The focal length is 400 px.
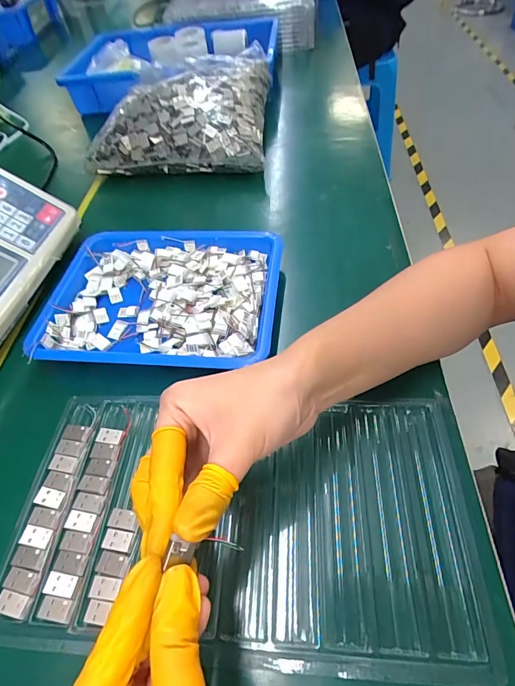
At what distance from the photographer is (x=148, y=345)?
13.86 inches

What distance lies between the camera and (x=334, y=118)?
2.005ft

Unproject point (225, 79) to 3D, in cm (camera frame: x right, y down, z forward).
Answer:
(-4.2, -34.9, 52.2)

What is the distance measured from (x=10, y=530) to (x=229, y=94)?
1.706 ft

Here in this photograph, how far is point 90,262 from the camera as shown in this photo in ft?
1.35

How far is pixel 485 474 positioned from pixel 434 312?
27.9 centimetres

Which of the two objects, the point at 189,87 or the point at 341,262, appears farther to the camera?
the point at 189,87

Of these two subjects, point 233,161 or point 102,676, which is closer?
point 102,676

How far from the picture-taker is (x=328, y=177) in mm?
516

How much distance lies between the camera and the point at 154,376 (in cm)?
33.4

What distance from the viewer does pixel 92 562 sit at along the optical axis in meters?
0.25

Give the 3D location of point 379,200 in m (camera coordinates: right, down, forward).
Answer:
(0.147, -0.172, 0.475)

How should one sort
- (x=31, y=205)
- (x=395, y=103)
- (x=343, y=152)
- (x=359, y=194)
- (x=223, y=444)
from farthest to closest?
(x=395, y=103) → (x=343, y=152) → (x=359, y=194) → (x=31, y=205) → (x=223, y=444)

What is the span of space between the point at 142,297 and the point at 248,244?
0.12 m

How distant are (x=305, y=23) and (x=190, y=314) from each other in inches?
28.21

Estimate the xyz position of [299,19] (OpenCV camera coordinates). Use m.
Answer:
(0.078, -0.609, 0.743)

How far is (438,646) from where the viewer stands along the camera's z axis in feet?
0.69

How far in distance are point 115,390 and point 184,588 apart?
20.8 centimetres

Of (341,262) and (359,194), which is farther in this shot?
(359,194)

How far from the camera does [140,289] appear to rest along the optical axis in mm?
400

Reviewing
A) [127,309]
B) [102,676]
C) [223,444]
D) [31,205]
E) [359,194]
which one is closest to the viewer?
[102,676]

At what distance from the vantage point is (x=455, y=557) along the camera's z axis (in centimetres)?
24.2

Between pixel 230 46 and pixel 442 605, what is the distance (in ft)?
2.97
